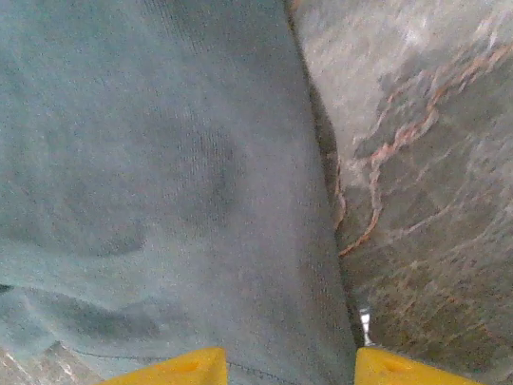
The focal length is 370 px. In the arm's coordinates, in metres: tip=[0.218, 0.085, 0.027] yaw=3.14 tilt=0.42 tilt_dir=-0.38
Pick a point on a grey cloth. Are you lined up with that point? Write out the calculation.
Grey cloth: at (157, 221)
Spot straight below the gripper: (307, 340)
Error right in the picture ≈ -0.045 m
Error up in the picture ≈ 0.031 m
Picture right, in the arm's axes = (cos(yaw), sin(yaw)) = (cos(3.14), sin(3.14)) = (-1.000, 0.002)
Picture up, in the arm's axes = (-sin(yaw), cos(yaw)) = (-0.002, -1.000)
Move = error right × picture right + error up × picture up = -0.045 × (-1.000, 0.002) + 0.031 × (-0.002, -1.000) = (0.045, -0.031) m
New position = tip + move = (0.218, 0.085) + (0.045, -0.031) = (0.263, 0.054) m
Distance to move = √(0.045² + (-0.031)²) = 0.055 m
Lined up (within 0.02 m)? 0.055 ≥ 0.02, so no
